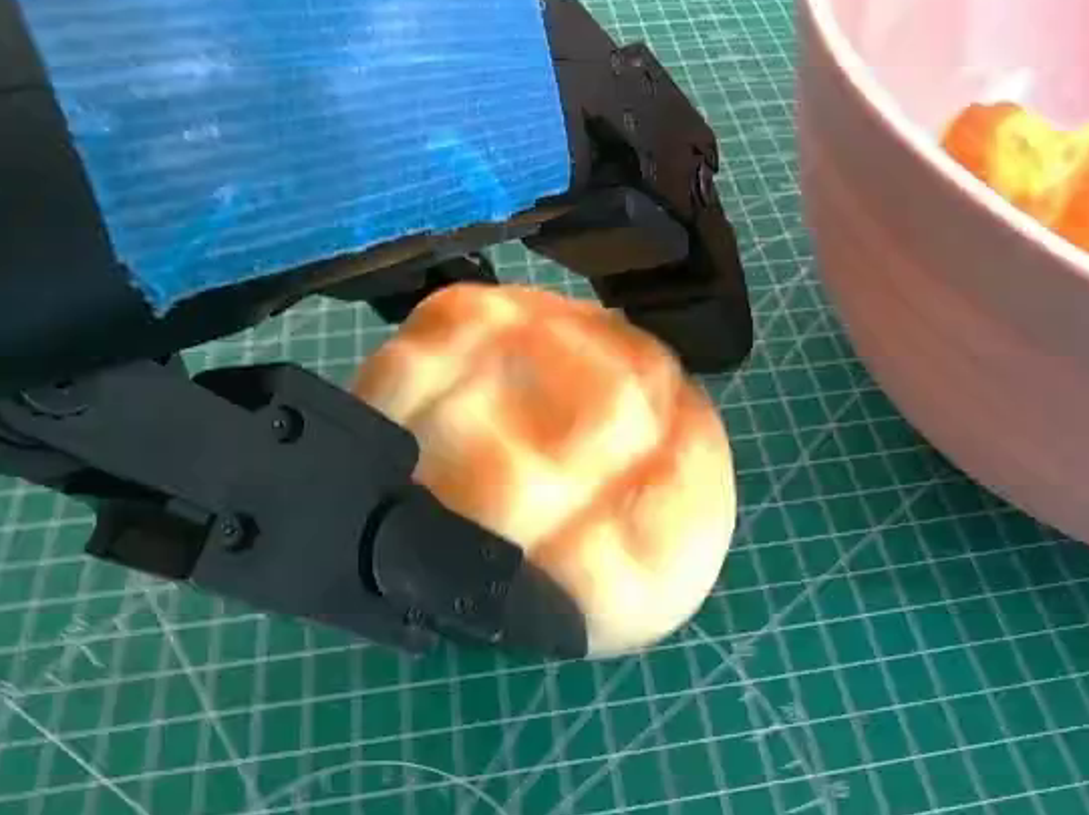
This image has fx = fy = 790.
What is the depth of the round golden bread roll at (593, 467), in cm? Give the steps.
Actual span ≈ 7.3 cm
Edges: (431, 295), (709, 590)
Span in the image = √((709 − 431)² + (590 − 295)²) = 405 px
Depth = focal length × actual span ÷ span in the image = 790 × 7.3 ÷ 405 = 14.2 cm
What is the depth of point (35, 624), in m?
0.162
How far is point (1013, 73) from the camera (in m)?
0.205
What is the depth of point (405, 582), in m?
0.090
